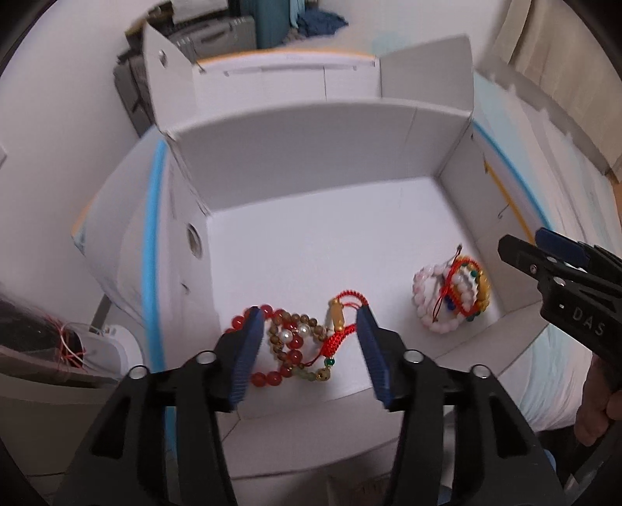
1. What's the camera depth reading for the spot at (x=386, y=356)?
3 in.
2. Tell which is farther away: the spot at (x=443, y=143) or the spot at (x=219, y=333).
The spot at (x=443, y=143).
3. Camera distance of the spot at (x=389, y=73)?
13 in.
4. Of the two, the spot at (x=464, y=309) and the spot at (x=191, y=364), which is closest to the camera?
The spot at (x=191, y=364).
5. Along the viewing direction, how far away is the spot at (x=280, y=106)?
7 in.
